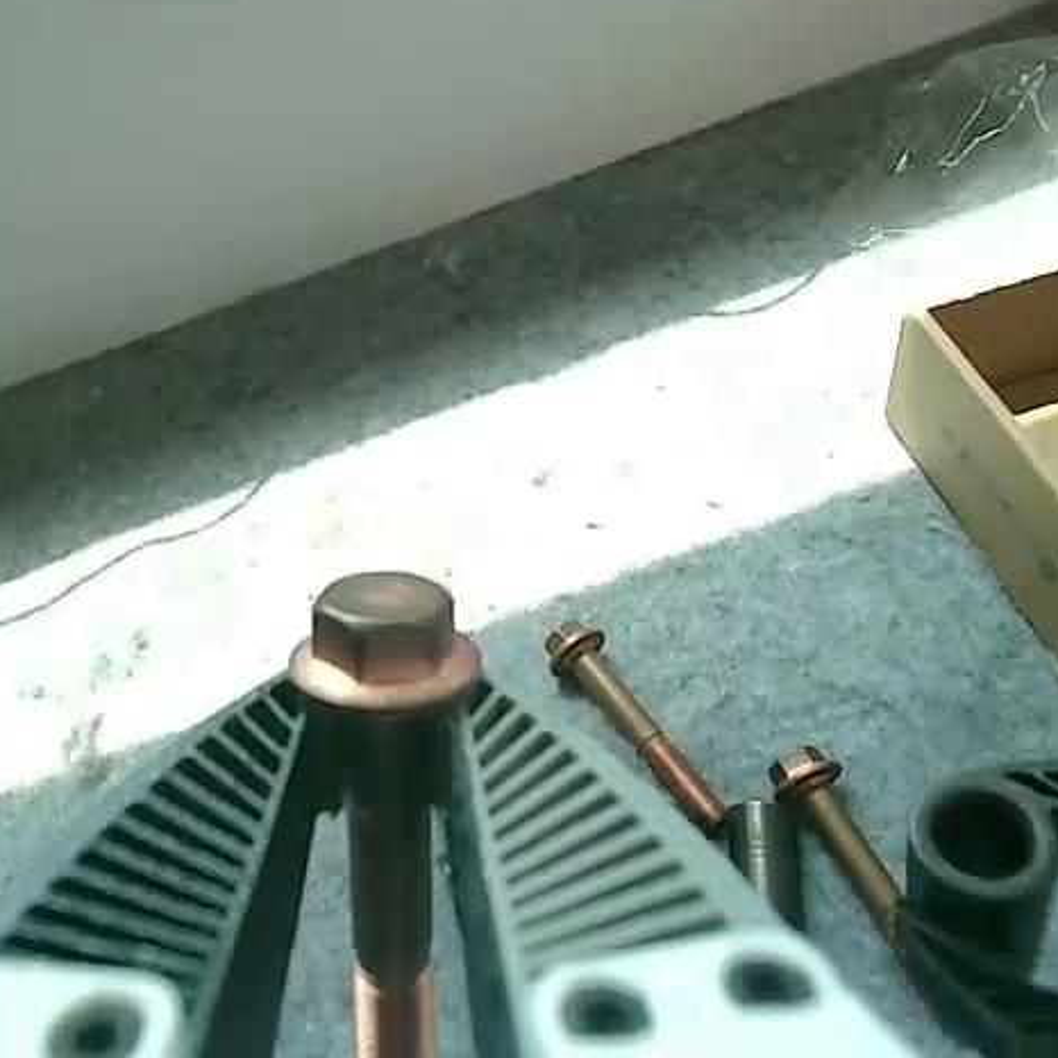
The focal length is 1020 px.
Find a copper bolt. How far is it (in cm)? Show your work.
Position in the image: (575, 648)
Endpoints: (555, 629), (725, 809)
Size in the image = √((725 - 555)² + (809 - 629)²) = 248 px
Physical size ≈ 7.2 cm
Distance = focal length · physical size / size in the image = 1020 · 7.2 / 248 = 29.6 cm
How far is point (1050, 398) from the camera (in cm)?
36.1
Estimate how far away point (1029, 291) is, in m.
0.338
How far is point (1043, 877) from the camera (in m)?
0.131
